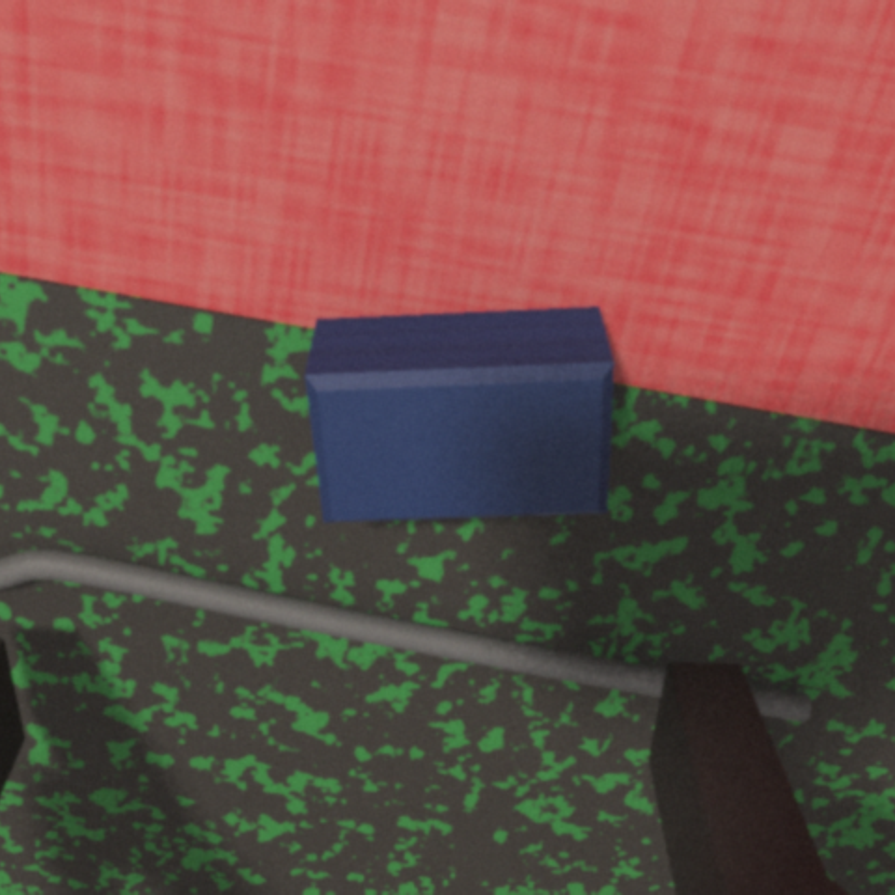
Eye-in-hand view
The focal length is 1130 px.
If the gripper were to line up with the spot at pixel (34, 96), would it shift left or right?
left

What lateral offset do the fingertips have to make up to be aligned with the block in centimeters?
right: 1.6

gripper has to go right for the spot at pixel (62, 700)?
no

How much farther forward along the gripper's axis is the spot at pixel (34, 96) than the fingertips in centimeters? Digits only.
1.4

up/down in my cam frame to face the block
up

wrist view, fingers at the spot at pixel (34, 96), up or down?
up

